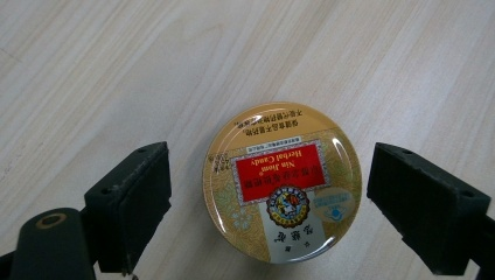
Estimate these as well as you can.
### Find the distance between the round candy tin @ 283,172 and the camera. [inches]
Somewhere near 4.4 in.

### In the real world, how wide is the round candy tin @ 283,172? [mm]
About 69 mm across.

